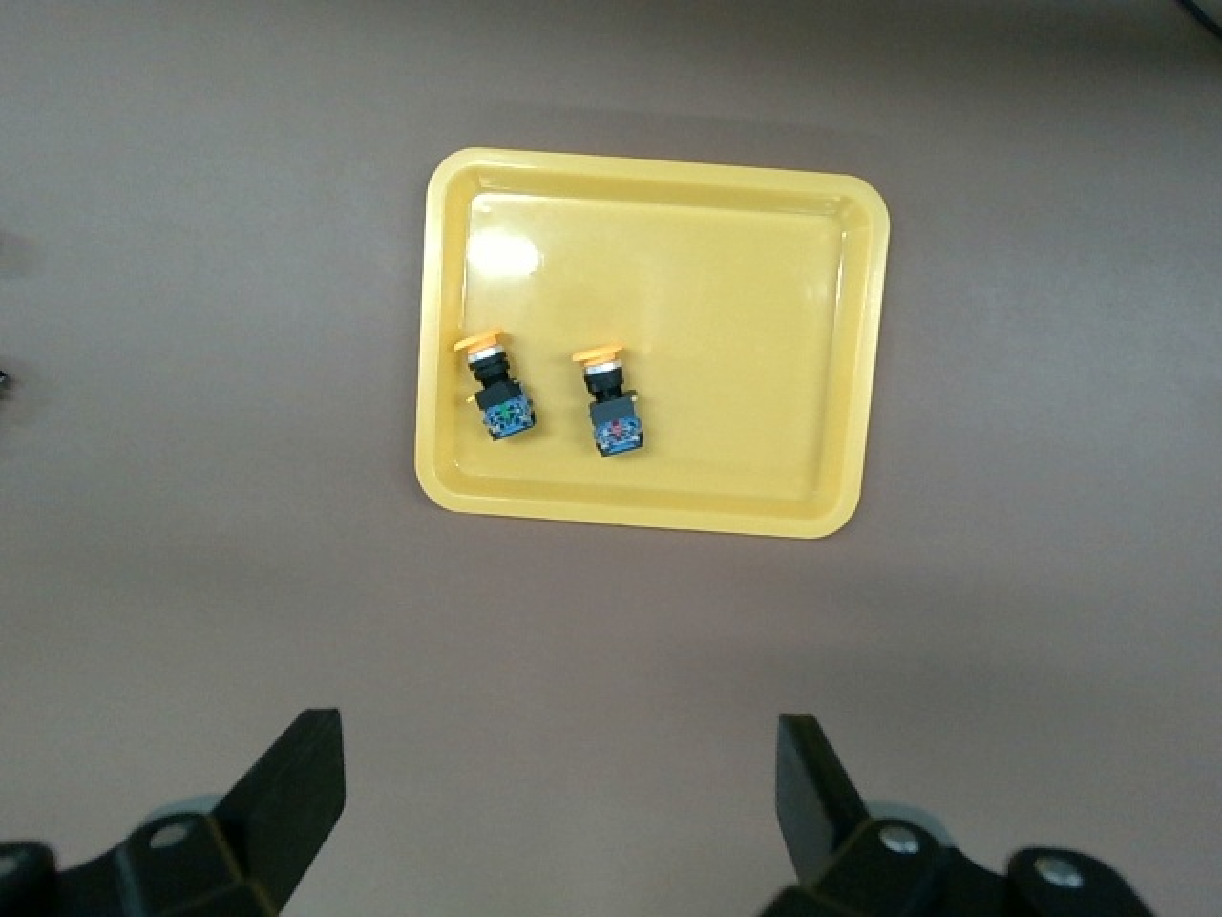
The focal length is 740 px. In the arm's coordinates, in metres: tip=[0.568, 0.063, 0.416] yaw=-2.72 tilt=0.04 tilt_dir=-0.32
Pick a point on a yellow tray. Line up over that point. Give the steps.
Yellow tray: at (743, 323)
Going straight down, the gripper lands at: (612, 490)
Offset right in the image ≈ 0.103 m
Offset up in the image ≈ 0.126 m
Image right, in the arm's axes = (cos(yaw), sin(yaw)) = (cos(-2.72), sin(-2.72)) = (-0.912, -0.409)
Image up, in the arm's axes = (-sin(yaw), cos(yaw)) = (0.409, -0.912)
Move = offset right × image right + offset up × image up = 0.103 × (-0.912, -0.409) + 0.126 × (0.409, -0.912) = (-0.042, -0.157) m
New position = tip + move = (0.568, 0.063) + (-0.042, -0.157) = (0.526, -0.094) m
Length of the move = √((-0.042)² + (-0.157)²) = 0.163 m
Lined up before the move (within 0.02 m)? 0.163 ≥ 0.02, so no
